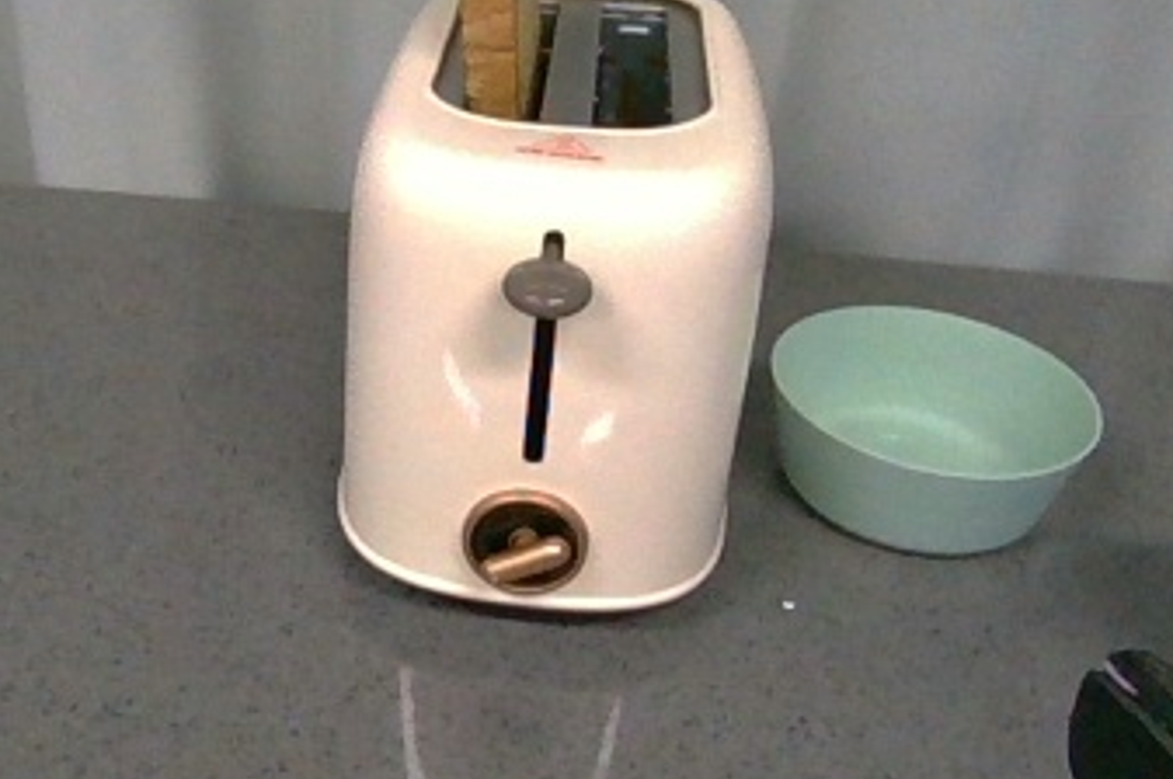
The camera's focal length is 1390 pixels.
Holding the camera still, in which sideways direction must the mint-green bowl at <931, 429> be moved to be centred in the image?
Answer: left
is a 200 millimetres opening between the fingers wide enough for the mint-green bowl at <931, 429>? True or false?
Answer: true
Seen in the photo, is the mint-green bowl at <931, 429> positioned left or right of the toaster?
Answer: right
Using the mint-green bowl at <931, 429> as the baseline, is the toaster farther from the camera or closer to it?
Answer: closer
